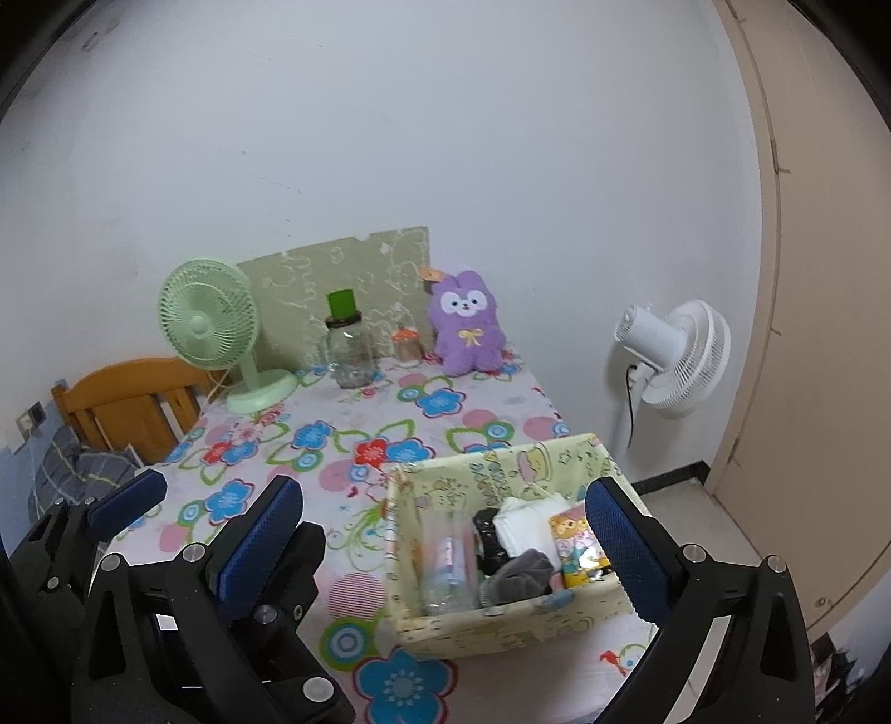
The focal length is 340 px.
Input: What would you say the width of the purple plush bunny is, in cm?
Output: About 13.0 cm
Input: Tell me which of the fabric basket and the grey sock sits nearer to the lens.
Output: The fabric basket
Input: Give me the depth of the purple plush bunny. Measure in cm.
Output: About 63.7 cm
